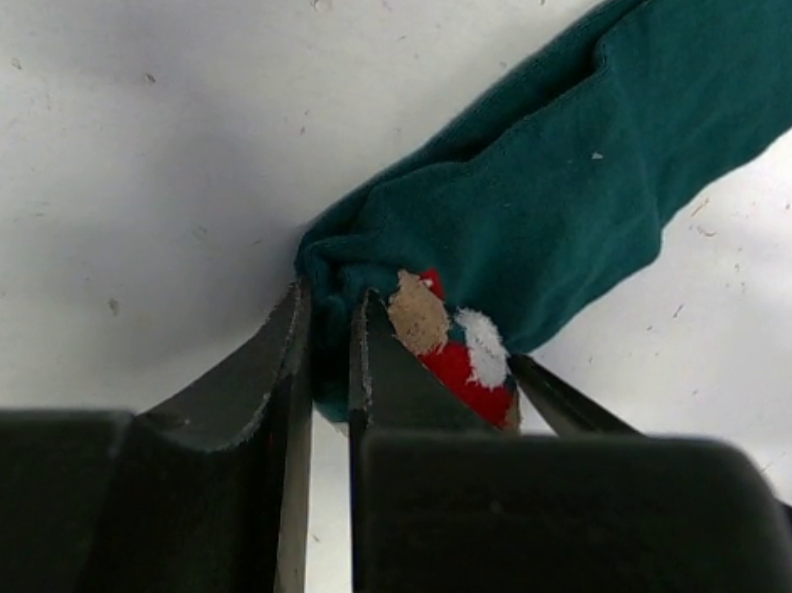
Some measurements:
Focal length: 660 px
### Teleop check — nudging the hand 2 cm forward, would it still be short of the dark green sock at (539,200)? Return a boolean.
true

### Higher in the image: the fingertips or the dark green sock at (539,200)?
In the image, the dark green sock at (539,200) appears higher than the fingertips.

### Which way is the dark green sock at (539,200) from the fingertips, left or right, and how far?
5.2 cm to the right to line up with the dark green sock at (539,200).

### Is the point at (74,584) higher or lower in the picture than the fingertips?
In the picture, the point at (74,584) appears lower than the fingertips.

